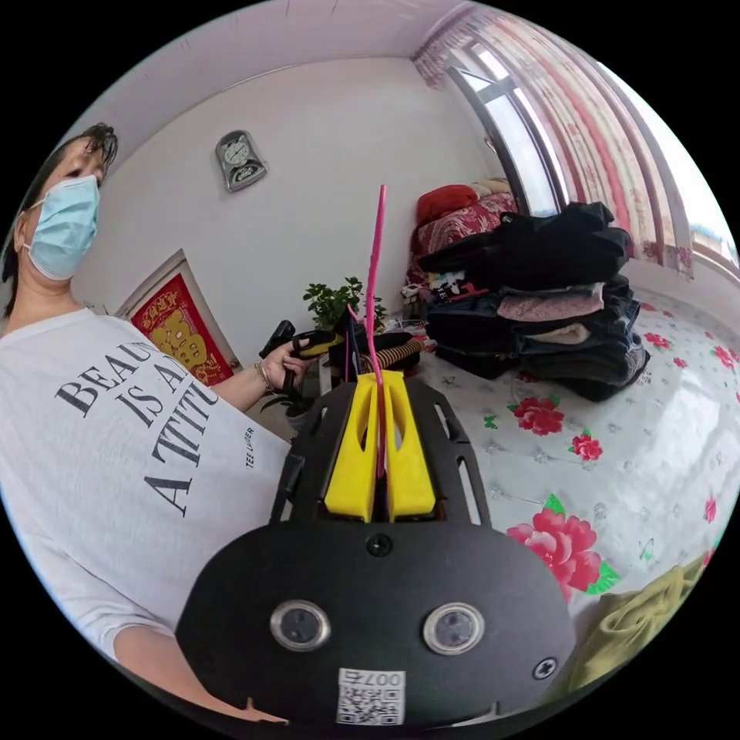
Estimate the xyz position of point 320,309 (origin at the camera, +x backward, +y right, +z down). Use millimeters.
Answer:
(-1045, -261, -345)

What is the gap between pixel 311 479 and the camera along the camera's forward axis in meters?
0.07

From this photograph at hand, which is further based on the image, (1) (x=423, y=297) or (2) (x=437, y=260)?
(1) (x=423, y=297)

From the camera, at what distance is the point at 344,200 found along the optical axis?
1132mm

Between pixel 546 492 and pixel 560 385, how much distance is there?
355mm

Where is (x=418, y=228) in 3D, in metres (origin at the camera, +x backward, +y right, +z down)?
(-1.295, 0.327, -1.049)

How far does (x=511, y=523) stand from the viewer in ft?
0.93

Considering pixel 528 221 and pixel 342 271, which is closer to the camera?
pixel 528 221

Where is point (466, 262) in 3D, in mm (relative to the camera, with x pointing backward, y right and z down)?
(-523, 266, -322)

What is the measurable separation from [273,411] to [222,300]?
89.7cm

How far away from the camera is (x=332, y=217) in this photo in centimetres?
116.7

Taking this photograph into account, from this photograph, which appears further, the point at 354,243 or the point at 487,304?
the point at 354,243

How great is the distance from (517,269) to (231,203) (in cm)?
150.0

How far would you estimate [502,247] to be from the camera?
0.42 meters

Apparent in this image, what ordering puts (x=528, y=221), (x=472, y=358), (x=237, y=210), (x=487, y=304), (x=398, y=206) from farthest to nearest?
(x=398, y=206), (x=237, y=210), (x=472, y=358), (x=487, y=304), (x=528, y=221)

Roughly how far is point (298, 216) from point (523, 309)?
1.34 m

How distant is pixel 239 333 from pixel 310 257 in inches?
26.89

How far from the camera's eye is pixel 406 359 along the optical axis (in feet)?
2.66

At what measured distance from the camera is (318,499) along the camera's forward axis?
60 millimetres

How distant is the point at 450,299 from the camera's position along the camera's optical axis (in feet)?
2.17

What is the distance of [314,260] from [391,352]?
0.94 metres

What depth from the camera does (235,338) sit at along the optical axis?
1277 mm

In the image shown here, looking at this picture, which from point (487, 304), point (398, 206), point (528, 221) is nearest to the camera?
point (528, 221)
